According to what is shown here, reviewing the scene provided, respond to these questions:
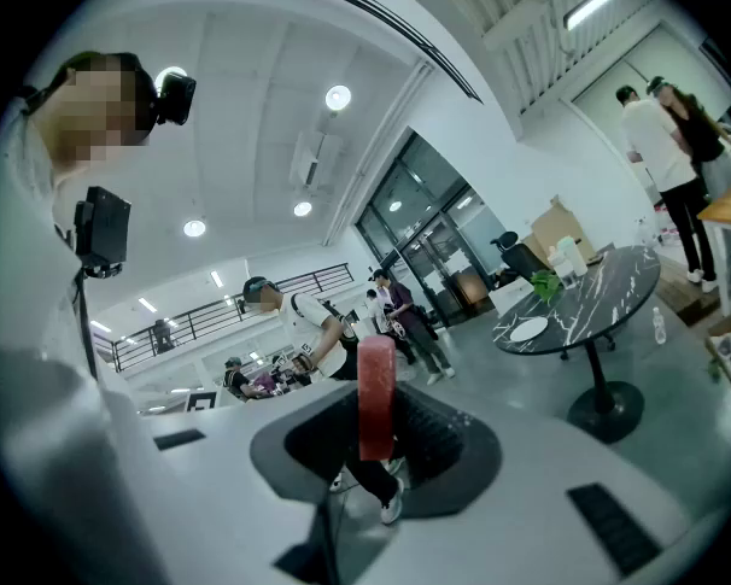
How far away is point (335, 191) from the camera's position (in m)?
5.32

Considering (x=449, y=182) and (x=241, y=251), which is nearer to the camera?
(x=449, y=182)

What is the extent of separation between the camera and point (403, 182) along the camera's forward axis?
4338 millimetres

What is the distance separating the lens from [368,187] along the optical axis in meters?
4.73

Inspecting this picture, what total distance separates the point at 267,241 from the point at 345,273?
289.5 centimetres

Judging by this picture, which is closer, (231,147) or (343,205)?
(231,147)

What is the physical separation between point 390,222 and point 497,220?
298.5 cm

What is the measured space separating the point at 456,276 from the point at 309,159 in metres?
4.34

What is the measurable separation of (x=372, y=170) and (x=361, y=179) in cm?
38.9

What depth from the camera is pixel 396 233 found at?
511.1 centimetres

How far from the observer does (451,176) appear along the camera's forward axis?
3.32 m

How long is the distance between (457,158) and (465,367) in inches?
145.58

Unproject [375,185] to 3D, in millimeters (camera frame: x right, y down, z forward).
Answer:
(276, -3095, 4790)

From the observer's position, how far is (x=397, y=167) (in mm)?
4269

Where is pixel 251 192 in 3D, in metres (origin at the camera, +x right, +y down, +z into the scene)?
(-3.263, -2.836, 4.352)

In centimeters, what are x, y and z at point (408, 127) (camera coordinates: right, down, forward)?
(95.5, -384.6, 329.1)

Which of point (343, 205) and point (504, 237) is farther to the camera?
point (343, 205)

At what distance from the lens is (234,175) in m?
3.73

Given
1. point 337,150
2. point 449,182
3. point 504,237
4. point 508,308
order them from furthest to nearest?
1. point 337,150
2. point 449,182
3. point 508,308
4. point 504,237

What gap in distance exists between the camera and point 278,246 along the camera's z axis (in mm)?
5774

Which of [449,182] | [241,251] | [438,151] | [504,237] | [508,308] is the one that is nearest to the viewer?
[504,237]

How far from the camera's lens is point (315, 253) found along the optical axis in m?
6.26

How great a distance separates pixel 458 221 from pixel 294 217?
529.0 centimetres
